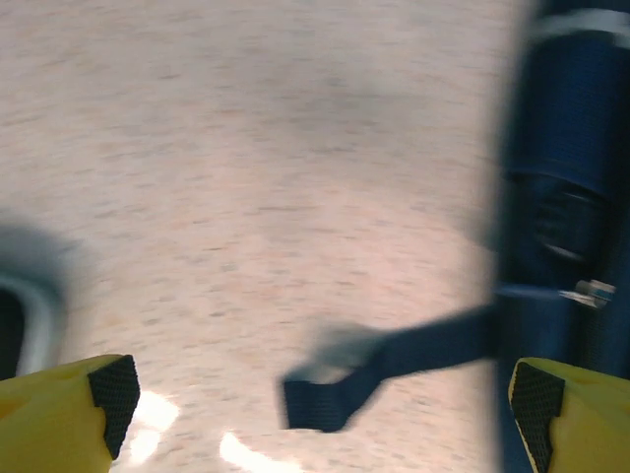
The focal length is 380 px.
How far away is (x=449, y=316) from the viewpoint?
21.6 cm

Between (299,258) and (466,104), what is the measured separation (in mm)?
130

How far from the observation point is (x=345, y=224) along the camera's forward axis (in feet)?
0.702

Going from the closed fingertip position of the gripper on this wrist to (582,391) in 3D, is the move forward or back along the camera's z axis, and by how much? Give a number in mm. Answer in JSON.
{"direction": "back", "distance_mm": 22}

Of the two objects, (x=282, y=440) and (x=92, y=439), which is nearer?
(x=92, y=439)

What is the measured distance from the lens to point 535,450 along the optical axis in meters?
0.084

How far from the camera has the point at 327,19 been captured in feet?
0.708

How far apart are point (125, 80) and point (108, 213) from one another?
74 mm

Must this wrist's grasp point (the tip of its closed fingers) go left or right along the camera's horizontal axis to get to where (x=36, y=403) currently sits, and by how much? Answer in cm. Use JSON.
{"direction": "left", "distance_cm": 5.1}

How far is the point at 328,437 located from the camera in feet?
0.692

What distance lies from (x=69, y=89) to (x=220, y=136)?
0.086 m

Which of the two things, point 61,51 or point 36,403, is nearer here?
point 36,403

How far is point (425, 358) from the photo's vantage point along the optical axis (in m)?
0.211

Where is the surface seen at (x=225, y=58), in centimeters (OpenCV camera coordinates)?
(-5.0, -9.9, 21.2)

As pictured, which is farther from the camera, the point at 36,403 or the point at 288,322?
the point at 288,322

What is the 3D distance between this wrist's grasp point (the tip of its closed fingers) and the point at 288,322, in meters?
0.120

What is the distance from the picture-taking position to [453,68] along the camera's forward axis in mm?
220

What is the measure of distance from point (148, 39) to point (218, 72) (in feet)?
0.139

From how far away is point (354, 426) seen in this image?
0.695ft

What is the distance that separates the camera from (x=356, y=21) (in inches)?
8.53

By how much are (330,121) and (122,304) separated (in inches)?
5.97

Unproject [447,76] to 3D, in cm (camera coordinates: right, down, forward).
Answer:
(7.6, -9.2, 21.9)

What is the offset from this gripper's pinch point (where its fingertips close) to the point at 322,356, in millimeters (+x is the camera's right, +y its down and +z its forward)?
(3, 32, 119)

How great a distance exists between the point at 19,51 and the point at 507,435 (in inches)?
13.02

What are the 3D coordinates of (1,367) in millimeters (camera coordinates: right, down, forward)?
(-139, 58, 168)
